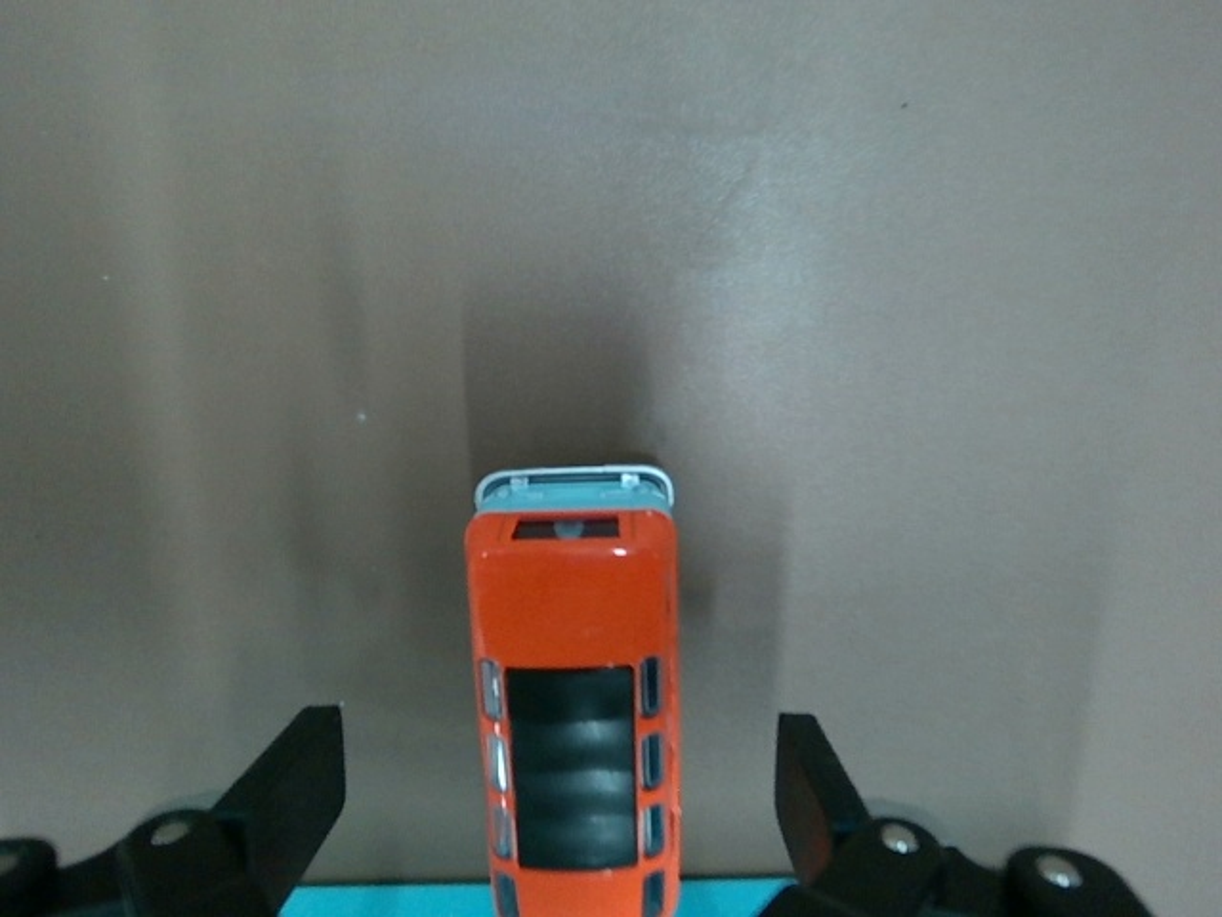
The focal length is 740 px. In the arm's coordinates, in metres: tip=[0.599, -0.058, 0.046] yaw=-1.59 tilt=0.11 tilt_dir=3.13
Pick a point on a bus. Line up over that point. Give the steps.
Bus: at (569, 690)
Spot straight below the gripper: (567, 730)
Error right in the picture: about 0.001 m
Error up in the picture: about 0.012 m
Picture right, in the arm's axes = (cos(yaw), sin(yaw)) = (cos(-1.59), sin(-1.59)) = (-0.019, -1.000)
Picture up, in the arm's axes = (-sin(yaw), cos(yaw)) = (1.000, -0.019)
Move = error right * picture right + error up * picture up = 0.001 * (-0.019, -1.000) + 0.012 * (1.000, -0.019) = (0.012, -0.001) m
New position = tip + move = (0.599, -0.058) + (0.012, -0.001) = (0.611, -0.059) m
Length of the move = sqrt(0.012^2 + (-0.001)^2) = 0.012 m
Lined up already (within 0.02 m)? 0.012 < 0.02, so yes
